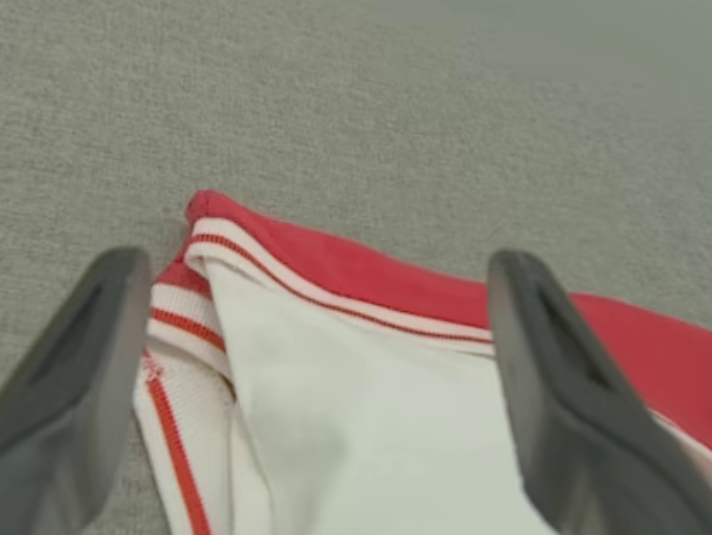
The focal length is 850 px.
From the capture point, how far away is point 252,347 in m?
0.192

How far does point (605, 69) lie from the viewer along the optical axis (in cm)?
43.0

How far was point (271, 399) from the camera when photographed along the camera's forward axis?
18.6cm

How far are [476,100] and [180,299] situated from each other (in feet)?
0.607

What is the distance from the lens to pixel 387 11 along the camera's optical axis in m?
0.390

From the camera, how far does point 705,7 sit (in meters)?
0.799

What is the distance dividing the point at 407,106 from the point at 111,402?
25.0 centimetres

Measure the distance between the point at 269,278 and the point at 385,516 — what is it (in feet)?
0.212

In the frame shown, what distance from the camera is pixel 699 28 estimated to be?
2.673 feet

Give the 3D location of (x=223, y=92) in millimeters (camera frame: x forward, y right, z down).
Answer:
(280, -44, -60)

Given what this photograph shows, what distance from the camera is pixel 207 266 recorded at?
8.03 inches

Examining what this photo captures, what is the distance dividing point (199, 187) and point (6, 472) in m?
0.175

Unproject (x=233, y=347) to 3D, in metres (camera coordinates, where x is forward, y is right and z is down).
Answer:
(0.190, -0.027, 0.018)

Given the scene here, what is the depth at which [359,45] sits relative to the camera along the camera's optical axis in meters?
0.345

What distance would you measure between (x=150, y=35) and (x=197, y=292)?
0.125 m

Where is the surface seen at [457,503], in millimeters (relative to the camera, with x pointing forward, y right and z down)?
(190, 23, 52)

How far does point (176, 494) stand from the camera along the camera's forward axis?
17.5 cm
